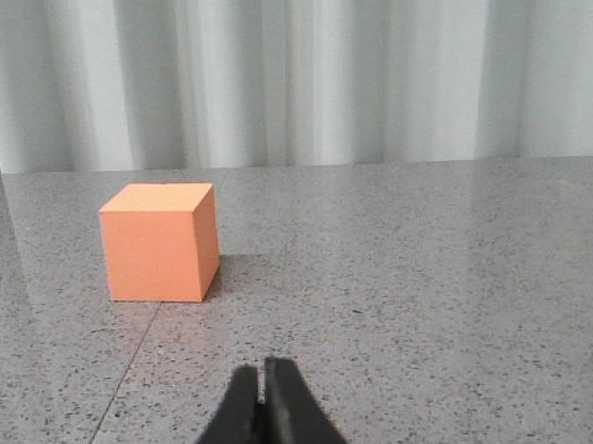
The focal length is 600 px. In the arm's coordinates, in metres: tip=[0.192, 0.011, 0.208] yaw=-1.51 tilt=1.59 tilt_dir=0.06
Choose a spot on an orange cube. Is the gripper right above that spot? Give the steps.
Orange cube: pixel (161, 241)
Spot straight below the gripper: below the image
Error right in the image ≈ -0.068 m
Error up in the image ≈ 0.256 m
Image right, in the arm's axes = (cos(yaw), sin(yaw)) = (cos(-1.51), sin(-1.51)) = (0.061, -0.998)
Image up, in the arm's axes = (-sin(yaw), cos(yaw)) = (0.998, 0.061)
Move = error right * image right + error up * image up = -0.068 * (0.061, -0.998) + 0.256 * (0.998, 0.061) = (0.251, 0.083) m
Goal = tip + move = (0.192, 0.011) + (0.251, 0.083) = (0.443, 0.094) m
Distance to move = sqrt(0.251^2 + 0.083^2) = 0.264 m
Lined up (within 0.02 m)? 0.264 >= 0.02, so no
